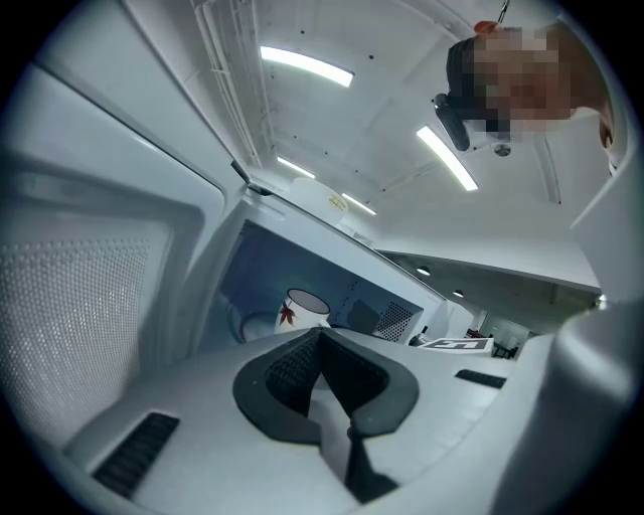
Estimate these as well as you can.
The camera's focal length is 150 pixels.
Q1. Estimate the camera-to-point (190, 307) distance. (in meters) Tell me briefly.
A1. The depth is 0.10 m.

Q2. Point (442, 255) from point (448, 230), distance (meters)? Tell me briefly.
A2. Roughly 0.63 m in a straight line.

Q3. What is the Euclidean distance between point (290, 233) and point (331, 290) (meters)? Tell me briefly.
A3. I'd say 0.32 m.

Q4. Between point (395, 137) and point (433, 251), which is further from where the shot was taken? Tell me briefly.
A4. I think point (433, 251).

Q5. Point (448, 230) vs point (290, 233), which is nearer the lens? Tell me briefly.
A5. It looks like point (290, 233) is nearer.

